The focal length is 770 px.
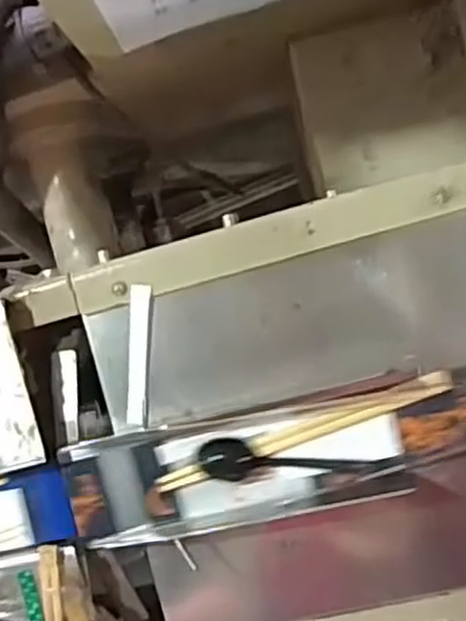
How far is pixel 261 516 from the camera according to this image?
49.5 cm

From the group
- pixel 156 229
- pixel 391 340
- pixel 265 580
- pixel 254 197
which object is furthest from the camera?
pixel 254 197

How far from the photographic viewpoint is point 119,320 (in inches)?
19.91

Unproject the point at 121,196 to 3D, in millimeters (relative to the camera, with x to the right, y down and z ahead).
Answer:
(-120, -120, 834)

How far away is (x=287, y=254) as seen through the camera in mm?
498

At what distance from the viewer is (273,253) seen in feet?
1.638

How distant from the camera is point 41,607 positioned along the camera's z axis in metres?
0.490

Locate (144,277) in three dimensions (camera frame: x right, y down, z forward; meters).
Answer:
(-0.058, -0.021, 0.504)

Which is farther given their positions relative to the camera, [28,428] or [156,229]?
[156,229]

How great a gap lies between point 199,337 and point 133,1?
21.4 cm

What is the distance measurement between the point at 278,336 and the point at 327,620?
0.635ft

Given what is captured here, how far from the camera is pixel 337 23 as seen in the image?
64.5 centimetres

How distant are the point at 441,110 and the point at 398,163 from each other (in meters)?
0.064

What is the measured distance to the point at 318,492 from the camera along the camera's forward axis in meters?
0.495

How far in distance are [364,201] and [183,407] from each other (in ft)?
0.570

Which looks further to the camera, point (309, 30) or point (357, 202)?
point (309, 30)

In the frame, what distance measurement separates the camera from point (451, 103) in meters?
0.668

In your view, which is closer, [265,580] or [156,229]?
[265,580]

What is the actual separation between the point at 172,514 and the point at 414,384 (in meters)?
0.180

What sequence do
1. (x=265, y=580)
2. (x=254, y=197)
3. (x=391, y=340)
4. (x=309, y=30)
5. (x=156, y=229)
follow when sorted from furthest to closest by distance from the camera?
(x=254, y=197)
(x=156, y=229)
(x=265, y=580)
(x=309, y=30)
(x=391, y=340)

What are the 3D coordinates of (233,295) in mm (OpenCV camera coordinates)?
(0, -9, 504)

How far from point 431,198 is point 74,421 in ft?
0.890

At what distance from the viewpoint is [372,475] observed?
1.614ft
